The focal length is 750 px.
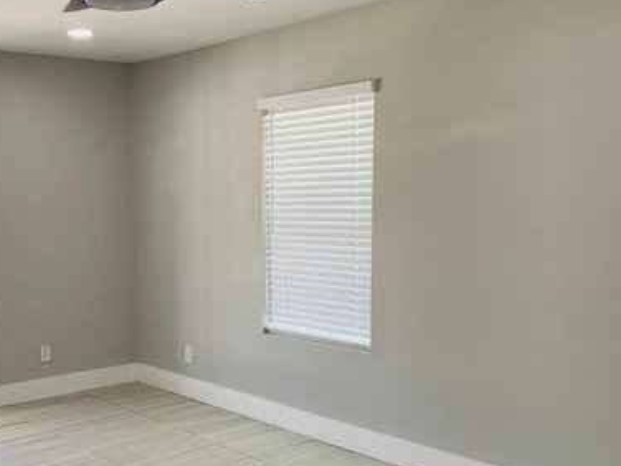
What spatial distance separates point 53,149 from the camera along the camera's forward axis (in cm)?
565

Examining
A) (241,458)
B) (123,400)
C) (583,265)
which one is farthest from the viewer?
(123,400)

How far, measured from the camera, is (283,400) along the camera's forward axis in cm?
497

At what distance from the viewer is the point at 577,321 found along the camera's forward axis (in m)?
3.56

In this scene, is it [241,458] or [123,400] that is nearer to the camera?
[241,458]

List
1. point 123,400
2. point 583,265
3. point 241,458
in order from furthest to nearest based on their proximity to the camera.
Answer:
point 123,400, point 241,458, point 583,265

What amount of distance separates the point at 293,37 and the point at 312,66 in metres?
0.28

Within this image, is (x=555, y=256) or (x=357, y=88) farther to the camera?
(x=357, y=88)

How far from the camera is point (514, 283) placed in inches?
149

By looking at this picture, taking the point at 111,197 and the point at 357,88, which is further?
the point at 111,197

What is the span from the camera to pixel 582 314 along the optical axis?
3.55 meters

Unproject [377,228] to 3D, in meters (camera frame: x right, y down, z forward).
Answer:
(0.37, -0.02, 4.35)

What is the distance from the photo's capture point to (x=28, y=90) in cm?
550

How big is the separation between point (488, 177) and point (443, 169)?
10.3 inches

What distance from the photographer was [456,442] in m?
4.02

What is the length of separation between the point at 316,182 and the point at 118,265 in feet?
7.13

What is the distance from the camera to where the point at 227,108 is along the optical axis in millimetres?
5281

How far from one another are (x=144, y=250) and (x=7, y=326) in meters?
1.25

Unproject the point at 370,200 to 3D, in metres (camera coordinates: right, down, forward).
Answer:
(0.34, -0.18, 4.41)

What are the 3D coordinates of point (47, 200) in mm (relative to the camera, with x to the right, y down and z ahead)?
(-2012, -249, 5614)

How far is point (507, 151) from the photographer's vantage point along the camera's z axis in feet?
12.5

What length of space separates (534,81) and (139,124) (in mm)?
3363

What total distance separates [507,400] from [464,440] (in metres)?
0.35
